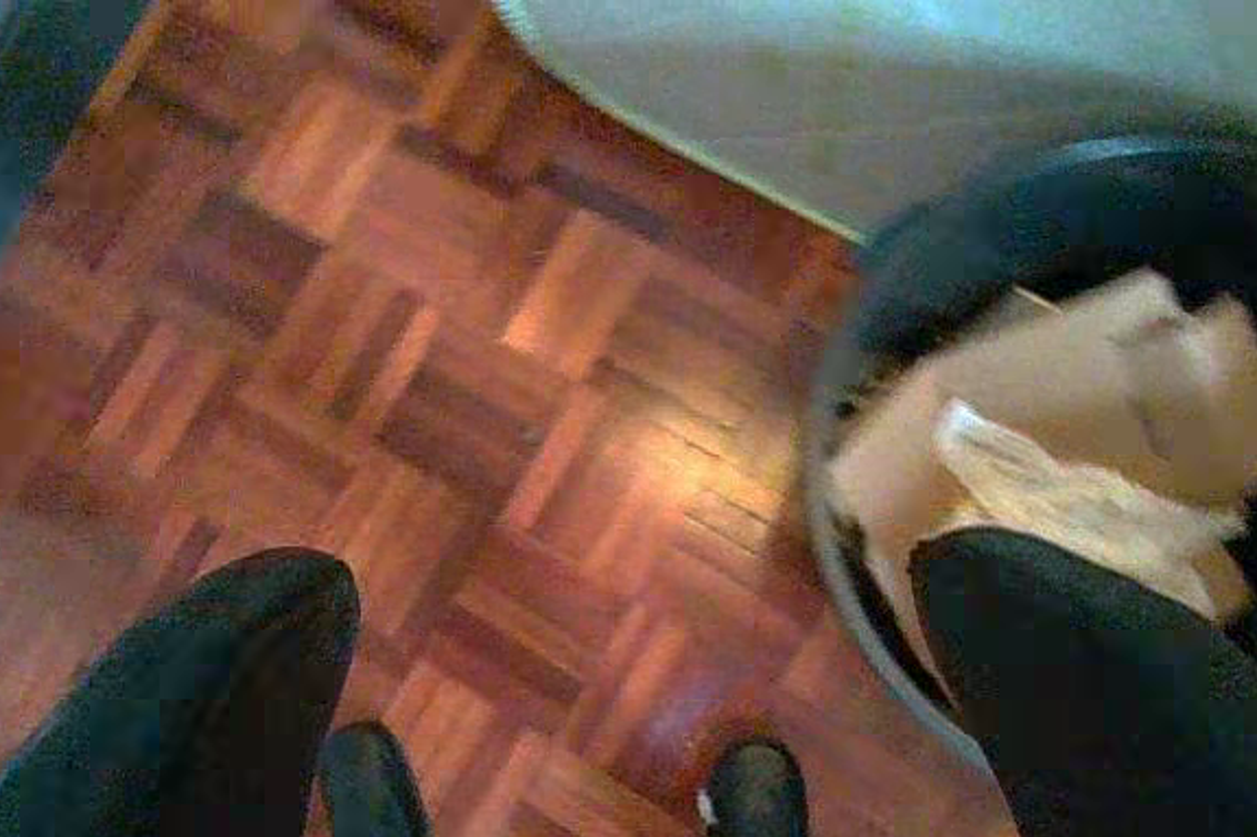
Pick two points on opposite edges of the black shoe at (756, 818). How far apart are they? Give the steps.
Actual size ≈ 7.1 cm
Edge pixels: (705, 818), (807, 818)
Size in pixels = 807 − 705 = 102 px
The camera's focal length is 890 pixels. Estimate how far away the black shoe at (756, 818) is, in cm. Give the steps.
Depth = focal length × actual size ÷ size in pixels = 890 × 7.1 ÷ 102 = 62.0 cm
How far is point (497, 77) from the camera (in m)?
0.716
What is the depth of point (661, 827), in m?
0.655
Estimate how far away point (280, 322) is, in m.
0.720
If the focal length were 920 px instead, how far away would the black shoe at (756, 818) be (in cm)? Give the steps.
Depth = focal length × actual size ÷ size in pixels = 920 × 7.1 ÷ 102 = 64.0 cm
